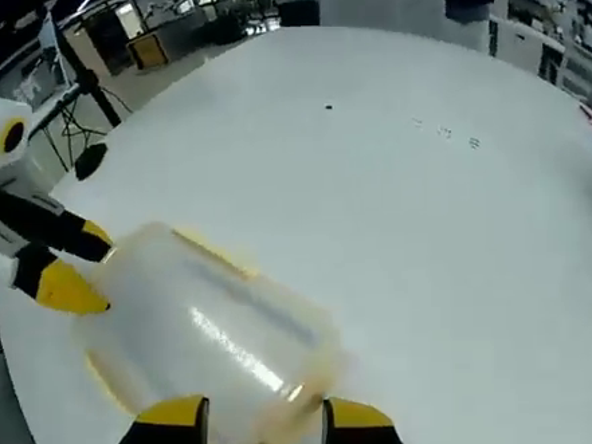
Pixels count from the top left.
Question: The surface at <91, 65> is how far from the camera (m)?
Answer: 3.895 meters

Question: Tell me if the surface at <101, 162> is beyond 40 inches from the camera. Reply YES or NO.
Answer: NO

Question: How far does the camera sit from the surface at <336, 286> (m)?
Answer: 0.220 meters

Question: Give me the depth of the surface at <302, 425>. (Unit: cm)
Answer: 15.5 centimeters

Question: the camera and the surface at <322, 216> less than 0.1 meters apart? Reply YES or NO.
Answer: NO

